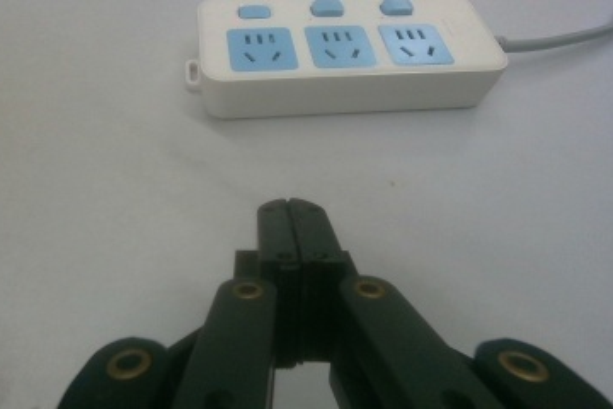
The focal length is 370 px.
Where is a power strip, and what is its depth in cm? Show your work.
Pixel: (346, 51)
Opposite edges: (198, 58), (506, 58)
Size in pixels = 506 - 198 = 308 px
Physical size ≈ 16.6 cm
Depth = focal length * physical size / size in pixels = 370 * 16.6 / 308 = 19.9 cm
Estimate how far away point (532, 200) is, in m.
0.19
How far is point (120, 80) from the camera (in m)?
0.22
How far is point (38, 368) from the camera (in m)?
0.14
